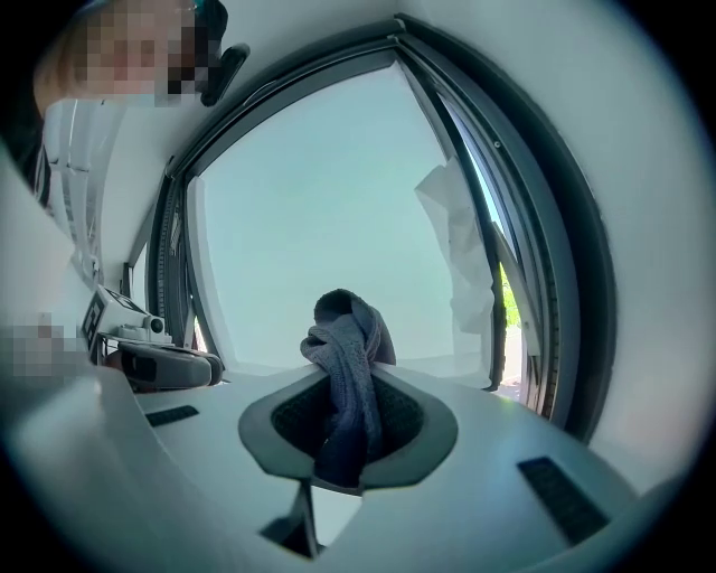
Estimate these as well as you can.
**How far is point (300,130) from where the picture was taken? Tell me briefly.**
Point (300,130) sits 0.326 metres from the camera.

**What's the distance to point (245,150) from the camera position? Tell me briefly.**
The camera is separated from point (245,150) by 0.371 metres.

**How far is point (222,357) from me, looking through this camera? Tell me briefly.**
Measured from the camera, point (222,357) is 0.493 metres away.

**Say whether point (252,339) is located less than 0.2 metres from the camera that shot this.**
no

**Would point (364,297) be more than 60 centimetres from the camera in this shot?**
no

